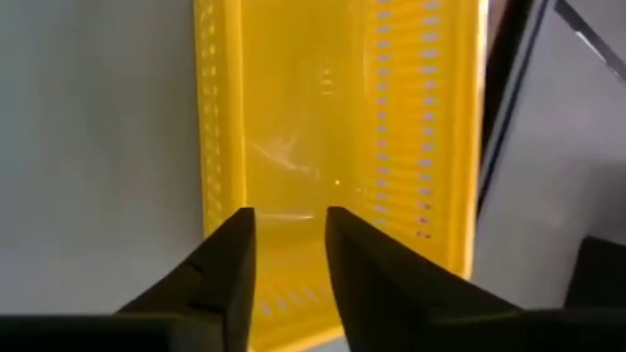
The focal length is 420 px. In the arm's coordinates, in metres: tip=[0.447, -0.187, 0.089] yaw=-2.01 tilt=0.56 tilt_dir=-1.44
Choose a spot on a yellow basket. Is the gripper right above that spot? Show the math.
Yellow basket: at (342, 13)
Going straight down, the gripper lands at: (208, 195)
Offset right in the image: about 0.083 m
Offset up in the image: about 0.089 m
Image right, in the arm's axes = (cos(yaw), sin(yaw)) = (cos(-2.01), sin(-2.01)) = (-0.425, -0.905)
Image up, in the arm's axes = (-sin(yaw), cos(yaw)) = (0.905, -0.425)
Move = offset right * image right + offset up * image up = 0.083 * (-0.425, -0.905) + 0.089 * (0.905, -0.425) = (0.045, -0.113) m
Target = tip + move = (0.447, -0.187) + (0.045, -0.113) = (0.492, -0.300) m
Length of the move = sqrt(0.045^2 + (-0.113)^2) = 0.122 m
Lined up (within 0.02 m)? 0.122 >= 0.02, so no
